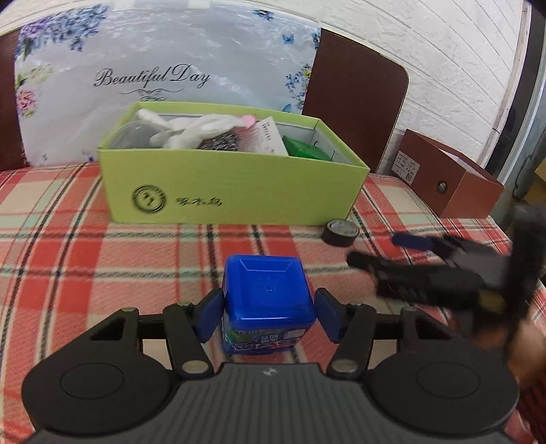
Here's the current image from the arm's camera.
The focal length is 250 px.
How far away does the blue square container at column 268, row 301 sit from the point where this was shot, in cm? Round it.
The blue square container at column 268, row 301 sits 14 cm from the camera.
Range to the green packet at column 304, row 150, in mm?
The camera is separated from the green packet at column 304, row 150 by 306 mm.
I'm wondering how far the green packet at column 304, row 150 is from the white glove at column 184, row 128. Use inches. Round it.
Straight-line distance, the white glove at column 184, row 128 to the green packet at column 304, row 150: 6 in.
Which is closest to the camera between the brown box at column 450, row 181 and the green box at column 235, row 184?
Out of the brown box at column 450, row 181 and the green box at column 235, row 184, closest to the camera is the green box.
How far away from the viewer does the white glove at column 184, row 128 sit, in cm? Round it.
The white glove at column 184, row 128 lies at roughly 24 cm from the camera.
